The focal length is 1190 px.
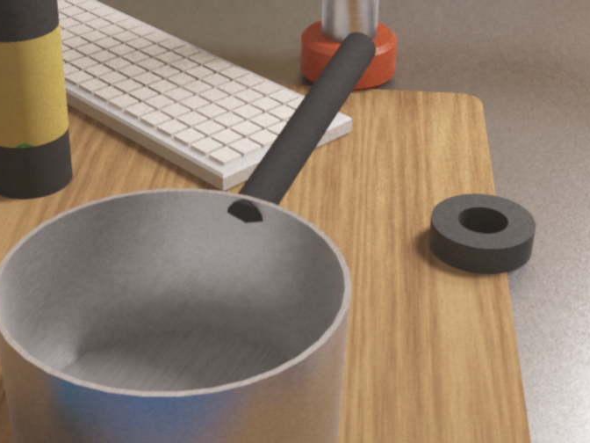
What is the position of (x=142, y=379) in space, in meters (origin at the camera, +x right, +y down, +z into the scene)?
(-0.082, 0.085, 0.641)

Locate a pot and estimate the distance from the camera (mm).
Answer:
[184,306], 670 mm

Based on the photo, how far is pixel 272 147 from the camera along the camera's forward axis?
2.174 ft

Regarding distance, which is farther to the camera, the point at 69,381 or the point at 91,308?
the point at 91,308

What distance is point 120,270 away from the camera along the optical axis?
0.648 meters

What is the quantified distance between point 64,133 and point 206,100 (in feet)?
0.456

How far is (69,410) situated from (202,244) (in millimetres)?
163

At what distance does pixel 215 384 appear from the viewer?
639 millimetres

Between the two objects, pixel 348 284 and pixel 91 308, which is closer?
pixel 348 284

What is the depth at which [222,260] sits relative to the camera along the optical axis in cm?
65.2

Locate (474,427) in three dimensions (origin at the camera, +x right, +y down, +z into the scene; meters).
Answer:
(0.094, 0.107, 0.621)

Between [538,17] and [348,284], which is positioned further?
[538,17]

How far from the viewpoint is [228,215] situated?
0.636m

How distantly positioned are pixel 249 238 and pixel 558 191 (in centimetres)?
28.5

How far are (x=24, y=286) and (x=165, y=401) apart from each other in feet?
0.450

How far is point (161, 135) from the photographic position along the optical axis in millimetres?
856

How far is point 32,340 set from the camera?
61.3cm

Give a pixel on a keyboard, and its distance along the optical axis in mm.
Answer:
[158, 89], 913 mm

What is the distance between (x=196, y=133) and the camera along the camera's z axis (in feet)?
2.801
